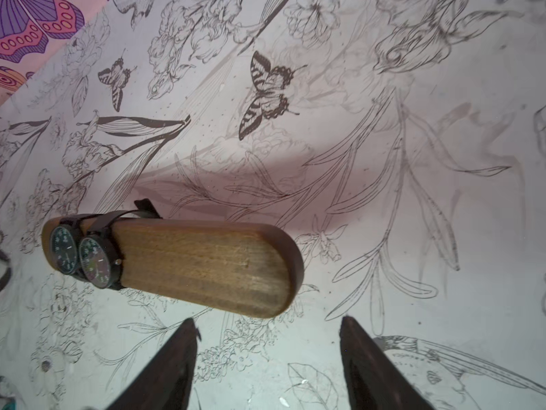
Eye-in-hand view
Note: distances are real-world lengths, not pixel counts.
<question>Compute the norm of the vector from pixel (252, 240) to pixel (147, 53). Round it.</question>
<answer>34 cm</answer>
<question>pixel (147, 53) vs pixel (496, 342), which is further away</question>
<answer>pixel (147, 53)</answer>
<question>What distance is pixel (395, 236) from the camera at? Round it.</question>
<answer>18 cm</answer>
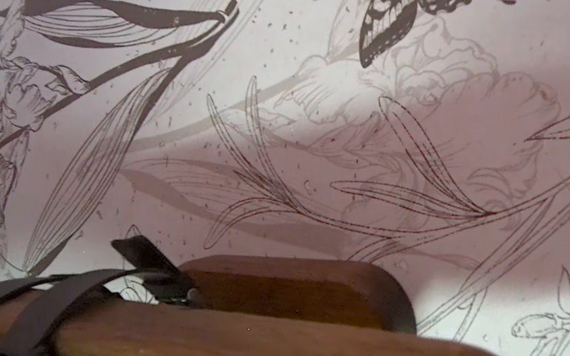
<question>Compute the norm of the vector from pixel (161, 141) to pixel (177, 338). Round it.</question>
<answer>16 cm</answer>
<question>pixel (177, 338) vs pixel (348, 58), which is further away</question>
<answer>pixel (348, 58)</answer>
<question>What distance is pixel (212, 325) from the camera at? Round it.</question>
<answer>14 cm</answer>
